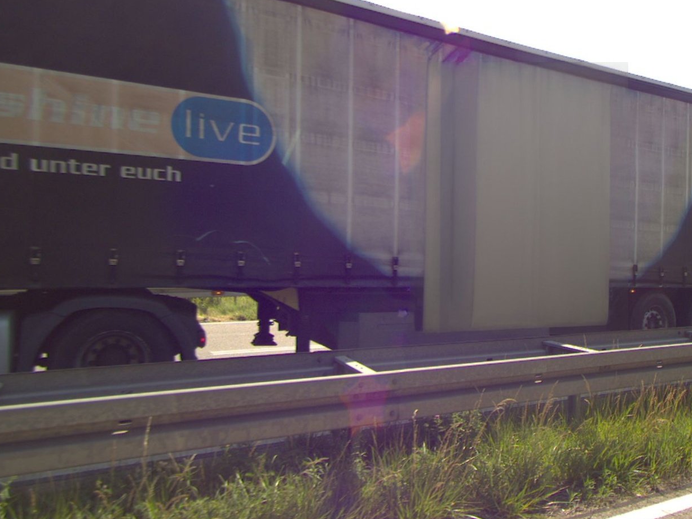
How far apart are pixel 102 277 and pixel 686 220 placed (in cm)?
785

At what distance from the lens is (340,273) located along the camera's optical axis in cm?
580

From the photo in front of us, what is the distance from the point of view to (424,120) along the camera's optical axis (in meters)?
6.10

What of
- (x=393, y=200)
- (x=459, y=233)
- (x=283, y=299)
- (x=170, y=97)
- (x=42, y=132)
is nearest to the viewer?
(x=42, y=132)

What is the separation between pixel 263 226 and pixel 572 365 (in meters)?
3.06

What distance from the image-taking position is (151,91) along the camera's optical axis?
199 inches

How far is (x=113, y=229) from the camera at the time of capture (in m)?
4.97

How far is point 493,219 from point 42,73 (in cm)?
463

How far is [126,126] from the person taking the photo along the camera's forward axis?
4.98m

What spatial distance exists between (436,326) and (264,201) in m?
2.69

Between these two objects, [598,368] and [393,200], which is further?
[393,200]

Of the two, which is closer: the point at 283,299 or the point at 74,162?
the point at 74,162

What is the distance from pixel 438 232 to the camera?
245 inches

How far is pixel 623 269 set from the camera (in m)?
7.43

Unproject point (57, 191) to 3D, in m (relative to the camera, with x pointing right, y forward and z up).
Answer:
(-2.31, 4.83, 0.53)

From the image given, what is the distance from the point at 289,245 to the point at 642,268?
528cm

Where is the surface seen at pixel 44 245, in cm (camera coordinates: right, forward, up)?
(-237, 476, 11)

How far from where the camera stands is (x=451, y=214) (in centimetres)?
630

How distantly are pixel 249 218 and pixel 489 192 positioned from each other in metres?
2.87

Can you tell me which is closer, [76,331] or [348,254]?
[76,331]

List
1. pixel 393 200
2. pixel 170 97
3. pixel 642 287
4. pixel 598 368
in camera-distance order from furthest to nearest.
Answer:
pixel 642 287 → pixel 393 200 → pixel 170 97 → pixel 598 368

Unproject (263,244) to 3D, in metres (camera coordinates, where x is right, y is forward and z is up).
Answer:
(-0.77, 5.49, 0.14)

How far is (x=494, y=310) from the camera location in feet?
21.7
